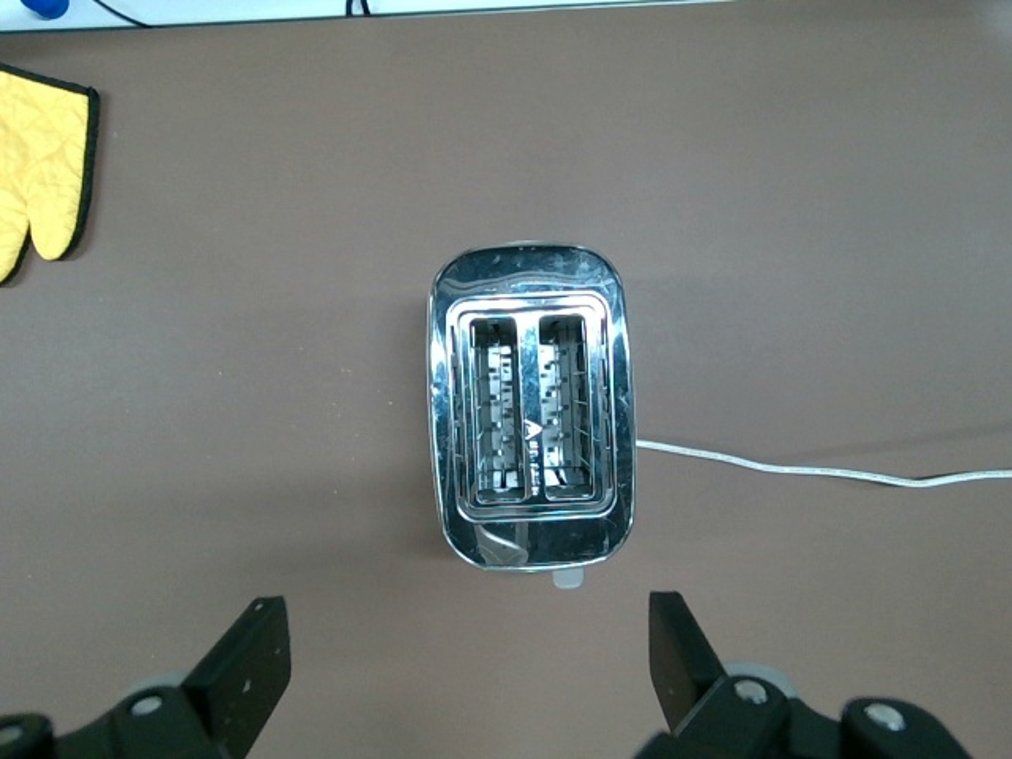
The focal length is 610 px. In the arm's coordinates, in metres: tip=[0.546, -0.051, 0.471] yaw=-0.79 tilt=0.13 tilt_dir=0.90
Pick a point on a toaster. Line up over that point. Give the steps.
Toaster: at (530, 404)
Where the gripper would land: (499, 459)
Error right in the image ~ 0.025 m
Error up in the image ~ 0.046 m
Image right, in the arm's axes = (cos(yaw), sin(yaw)) = (cos(-0.79), sin(-0.79)) = (0.704, -0.710)
Image up, in the arm's axes = (-sin(yaw), cos(yaw)) = (0.710, 0.704)
Move = error right * image right + error up * image up = 0.025 * (0.704, -0.710) + 0.046 * (0.710, 0.704) = (0.050, 0.015) m
Goal = tip + move = (0.546, -0.051) + (0.050, 0.015) = (0.596, -0.036) m
Distance to move = sqrt(0.050**2 + 0.015**2) = 0.052 m
Already lined up (within 0.02 m)? 0.052 >= 0.02, so no
